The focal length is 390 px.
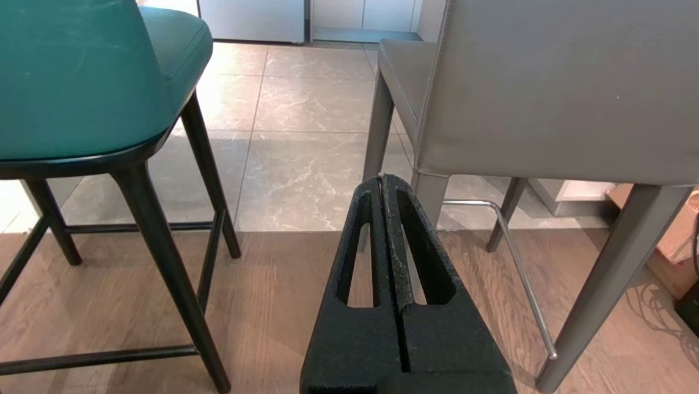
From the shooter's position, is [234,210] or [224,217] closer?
[224,217]

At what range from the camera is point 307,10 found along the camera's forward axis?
240.4 cm

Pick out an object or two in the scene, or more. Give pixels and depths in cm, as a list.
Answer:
- grey stool (568, 72): 40.8 cm
- teal stool (55, 66): 34.9 cm

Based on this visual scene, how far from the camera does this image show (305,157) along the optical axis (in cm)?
146.8

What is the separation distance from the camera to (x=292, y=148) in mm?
1511

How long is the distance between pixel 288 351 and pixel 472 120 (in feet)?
2.123

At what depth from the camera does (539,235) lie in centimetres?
121.0

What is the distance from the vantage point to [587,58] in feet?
1.308

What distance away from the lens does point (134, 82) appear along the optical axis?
1.335ft

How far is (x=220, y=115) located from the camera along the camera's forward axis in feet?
5.507

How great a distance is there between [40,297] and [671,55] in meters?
1.213

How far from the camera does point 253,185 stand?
51.58 inches

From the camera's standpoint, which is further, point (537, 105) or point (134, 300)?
point (134, 300)

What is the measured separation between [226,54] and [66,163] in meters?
2.059

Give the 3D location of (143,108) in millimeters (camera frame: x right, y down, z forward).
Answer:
(-226, -97, 433)

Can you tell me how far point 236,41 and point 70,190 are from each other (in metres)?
1.593

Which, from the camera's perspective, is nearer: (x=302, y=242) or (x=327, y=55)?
(x=302, y=242)

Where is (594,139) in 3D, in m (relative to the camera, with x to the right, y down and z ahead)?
(0.286, -0.067, 0.458)
